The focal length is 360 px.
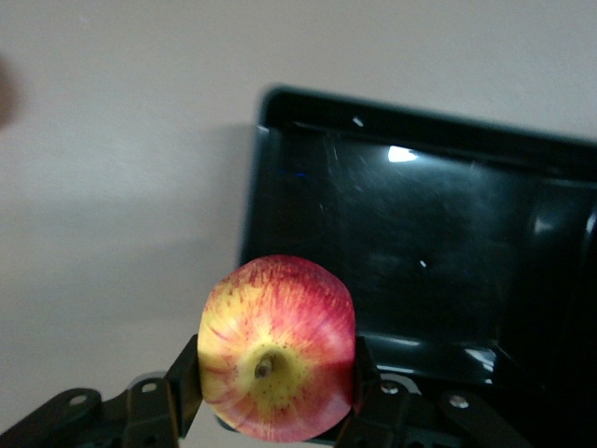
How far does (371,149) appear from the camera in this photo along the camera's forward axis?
0.32m

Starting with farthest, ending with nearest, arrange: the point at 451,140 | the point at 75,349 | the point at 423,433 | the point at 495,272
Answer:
the point at 75,349 → the point at 495,272 → the point at 451,140 → the point at 423,433

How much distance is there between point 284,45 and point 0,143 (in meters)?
0.27

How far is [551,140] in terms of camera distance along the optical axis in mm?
239

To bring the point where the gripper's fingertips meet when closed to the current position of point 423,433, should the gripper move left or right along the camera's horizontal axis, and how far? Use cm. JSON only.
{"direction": "right", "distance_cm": 4.5}

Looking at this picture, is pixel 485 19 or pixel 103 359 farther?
pixel 103 359

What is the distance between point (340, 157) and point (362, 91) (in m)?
0.06

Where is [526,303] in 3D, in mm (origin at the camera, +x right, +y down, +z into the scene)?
(213, 72, 340)

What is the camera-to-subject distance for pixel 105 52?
310 mm

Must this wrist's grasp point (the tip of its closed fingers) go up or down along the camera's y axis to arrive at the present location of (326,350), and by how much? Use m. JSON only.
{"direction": "up", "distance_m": 0.019}

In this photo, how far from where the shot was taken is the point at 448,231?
329mm

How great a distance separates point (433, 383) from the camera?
0.35 m

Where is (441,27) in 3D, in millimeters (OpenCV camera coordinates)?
(119, -170, 304)

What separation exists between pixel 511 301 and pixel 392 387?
283mm

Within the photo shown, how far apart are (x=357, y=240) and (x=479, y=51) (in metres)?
0.19

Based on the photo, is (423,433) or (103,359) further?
(103,359)

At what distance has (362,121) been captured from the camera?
0.27 m

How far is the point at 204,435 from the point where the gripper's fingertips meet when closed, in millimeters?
272

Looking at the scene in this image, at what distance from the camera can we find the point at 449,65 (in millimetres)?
309

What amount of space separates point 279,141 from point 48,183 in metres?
0.22

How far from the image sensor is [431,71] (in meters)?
0.31

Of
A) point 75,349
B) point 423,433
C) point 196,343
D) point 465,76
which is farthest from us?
point 75,349

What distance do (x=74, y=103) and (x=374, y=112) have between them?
0.26m

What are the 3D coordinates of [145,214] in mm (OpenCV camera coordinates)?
(-144, -13, 333)

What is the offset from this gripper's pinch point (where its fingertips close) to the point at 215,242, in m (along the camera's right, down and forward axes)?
(-0.070, -0.049, 0.173)

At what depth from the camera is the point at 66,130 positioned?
32.2 cm

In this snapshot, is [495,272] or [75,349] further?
[75,349]
